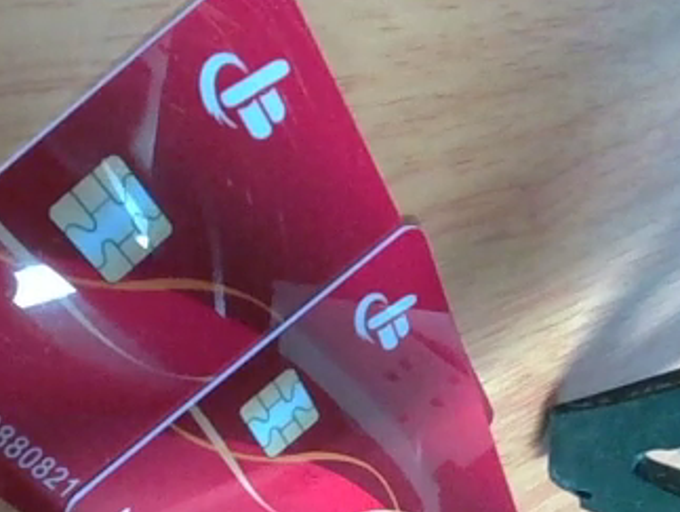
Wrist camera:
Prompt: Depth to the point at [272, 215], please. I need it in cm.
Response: Roughly 9 cm

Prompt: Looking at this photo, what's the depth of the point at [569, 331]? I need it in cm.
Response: Roughly 14 cm

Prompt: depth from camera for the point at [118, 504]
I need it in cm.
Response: Roughly 9 cm

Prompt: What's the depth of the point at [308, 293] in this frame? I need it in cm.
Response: Roughly 10 cm

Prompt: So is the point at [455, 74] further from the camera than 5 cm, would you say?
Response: Yes

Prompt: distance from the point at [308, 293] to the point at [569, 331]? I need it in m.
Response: Roughly 0.06 m

